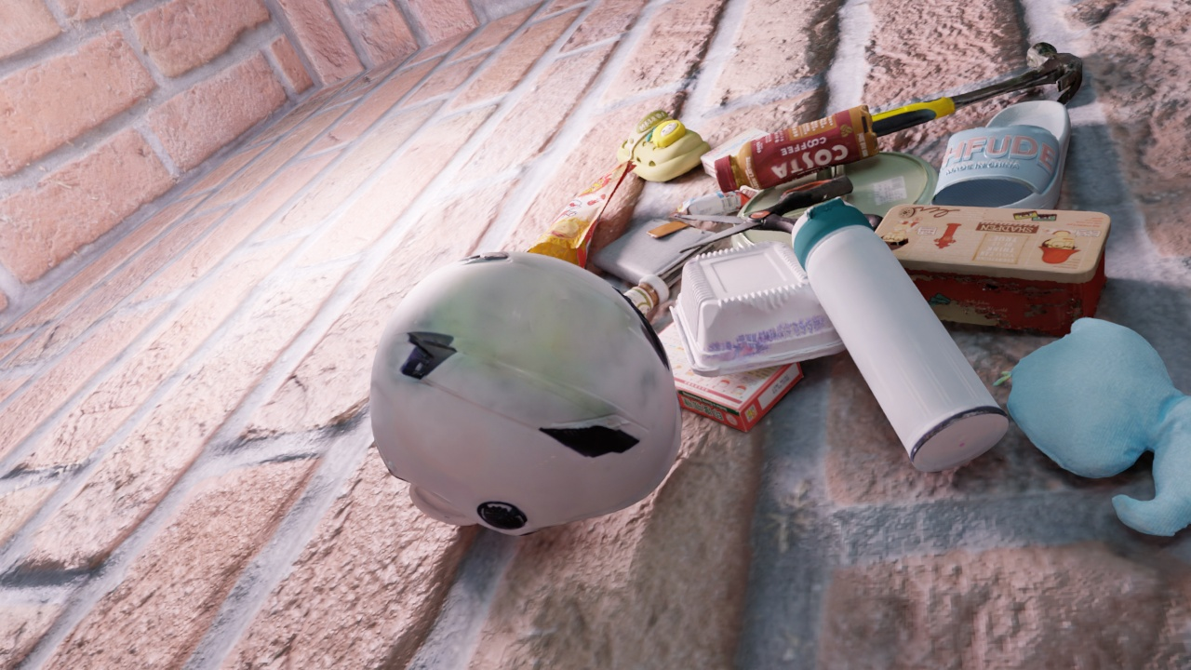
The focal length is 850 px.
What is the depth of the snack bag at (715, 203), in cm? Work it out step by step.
Edge pixels: (673, 215), (758, 191)
Real size ≈ 10.5 cm
Size in the image = √((758 − 673)² + (215 − 191)²) = 88 px
Distance = focal length × real size ÷ size in the image = 850 × 10.5 ÷ 88 = 101.4 cm
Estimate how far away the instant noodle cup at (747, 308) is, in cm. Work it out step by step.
Edge pixels: (674, 322), (815, 295)
Real size ≈ 12.8 cm
Size in the image = √((815 − 674)² + (322 − 295)²) = 144 px
Distance = focal length × real size ÷ size in the image = 850 × 12.8 ÷ 144 = 75.6 cm
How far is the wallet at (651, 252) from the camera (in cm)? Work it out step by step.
Edge pixels: (592, 263), (713, 233)
Real size ≈ 14.3 cm
Size in the image = √((713 − 592)² + (263 − 233)²) = 125 px
Distance = focal length × real size ÷ size in the image = 850 × 14.3 ÷ 125 = 97.2 cm
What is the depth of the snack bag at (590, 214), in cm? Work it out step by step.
Edge pixels: (630, 162), (548, 255)
Real size ≈ 15.7 cm
Size in the image = √((630 − 548)² + (255 − 162)²) = 124 px
Distance = focal length × real size ÷ size in the image = 850 × 15.7 ÷ 124 = 107.6 cm
